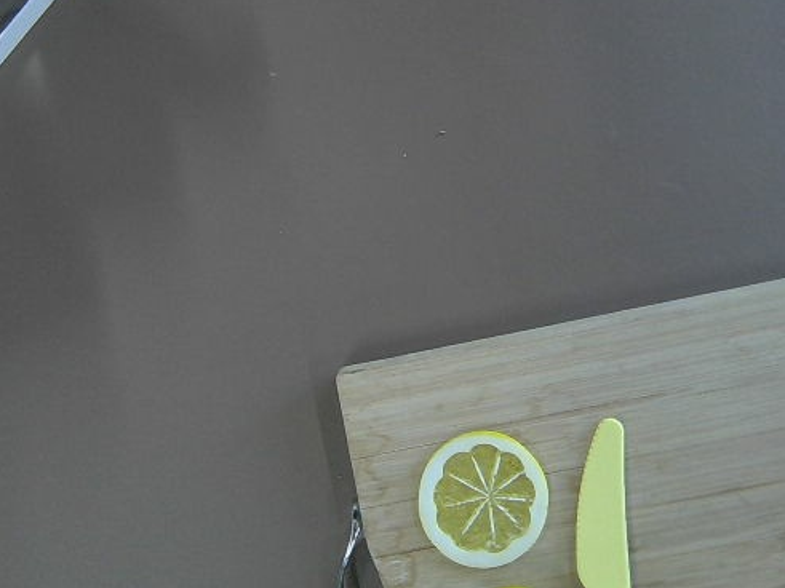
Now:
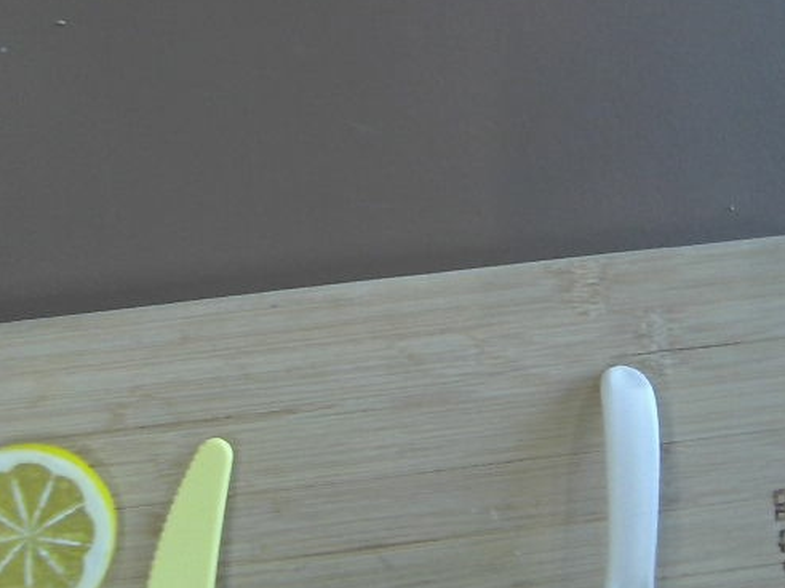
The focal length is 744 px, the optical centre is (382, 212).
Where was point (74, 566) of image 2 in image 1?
[523, 516]
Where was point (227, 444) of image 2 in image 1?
[619, 422]
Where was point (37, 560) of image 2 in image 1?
[497, 513]
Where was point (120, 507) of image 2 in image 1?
[547, 472]
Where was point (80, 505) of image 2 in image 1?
[521, 472]
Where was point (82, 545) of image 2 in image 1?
[526, 501]
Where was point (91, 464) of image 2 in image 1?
[522, 443]
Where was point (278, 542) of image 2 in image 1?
[663, 490]
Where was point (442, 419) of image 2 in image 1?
[771, 392]
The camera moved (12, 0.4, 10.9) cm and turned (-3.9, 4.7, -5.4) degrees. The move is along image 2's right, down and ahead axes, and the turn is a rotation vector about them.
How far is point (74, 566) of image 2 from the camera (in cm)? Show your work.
Same point in image 1: (523, 516)
Lens distortion: small
Corrected for the turn = (523, 516) rotated by (3.9, -4.7, 5.4) degrees = (432, 464)
Parallax in x = 432 − 74 = 358 px
Pixels from centre = 432 − 382 = 50 px
Depth = (focal length × move right − pixels from centre × move ahead) / parallax = (744 × 12 − 50 × 10.9) / 358 = (8928 − 545) / 358 = 8383 / 358 = 23.4 cm
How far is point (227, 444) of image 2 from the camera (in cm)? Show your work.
Same point in image 1: (619, 422)
Lens distortion: small
Corrected for the turn = (619, 422) rotated by (3.9, -4.7, 5.4) degrees = (532, 382)
Parallax in x = 532 − 227 = 305 px
Pixels from centre = 532 − 382 = 150 px
Depth = (focal length × move right − pixels from centre × move ahead) / parallax = (744 × 12 − 150 × 10.9) / 305 = (8928 − 1635) / 305 = 7293 / 305 = 23.9 cm
